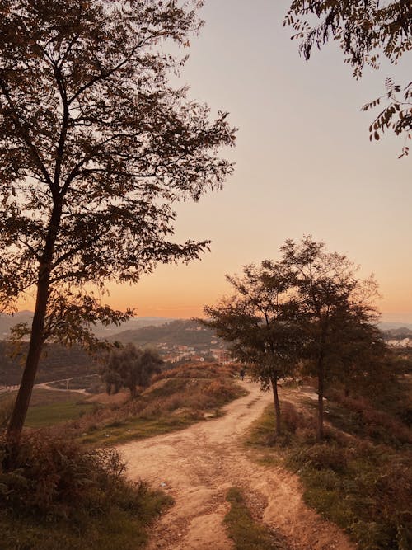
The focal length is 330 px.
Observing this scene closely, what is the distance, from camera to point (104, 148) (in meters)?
8.48

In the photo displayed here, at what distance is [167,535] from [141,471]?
231 inches

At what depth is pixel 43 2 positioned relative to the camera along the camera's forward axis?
264 inches

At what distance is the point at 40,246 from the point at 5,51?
3927mm

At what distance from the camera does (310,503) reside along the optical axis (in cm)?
830

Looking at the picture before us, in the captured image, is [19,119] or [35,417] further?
[35,417]

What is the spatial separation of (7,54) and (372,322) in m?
17.2

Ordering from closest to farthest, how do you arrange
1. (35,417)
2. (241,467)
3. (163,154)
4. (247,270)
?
(163,154)
(241,467)
(247,270)
(35,417)

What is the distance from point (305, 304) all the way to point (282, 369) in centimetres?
339

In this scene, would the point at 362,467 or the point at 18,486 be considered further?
the point at 362,467

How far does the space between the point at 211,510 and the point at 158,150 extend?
9546 millimetres

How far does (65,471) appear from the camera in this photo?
7527 mm

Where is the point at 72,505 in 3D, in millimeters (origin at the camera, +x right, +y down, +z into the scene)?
(-2882, 4996, 7184)

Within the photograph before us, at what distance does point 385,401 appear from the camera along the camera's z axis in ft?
111

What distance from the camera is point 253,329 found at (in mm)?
17516

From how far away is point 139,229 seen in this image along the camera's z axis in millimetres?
8086

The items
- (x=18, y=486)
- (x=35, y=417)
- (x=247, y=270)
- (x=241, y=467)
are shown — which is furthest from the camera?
(x=35, y=417)

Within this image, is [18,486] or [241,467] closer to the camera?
[18,486]

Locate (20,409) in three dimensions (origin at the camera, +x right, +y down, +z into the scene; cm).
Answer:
(-433, 313, 773)

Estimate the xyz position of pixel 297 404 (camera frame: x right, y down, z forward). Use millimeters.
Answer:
(8002, 11267, 28891)

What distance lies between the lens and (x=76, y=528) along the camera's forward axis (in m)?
6.57

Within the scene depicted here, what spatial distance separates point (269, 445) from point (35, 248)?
15.2 meters

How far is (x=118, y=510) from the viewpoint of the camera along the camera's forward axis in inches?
318
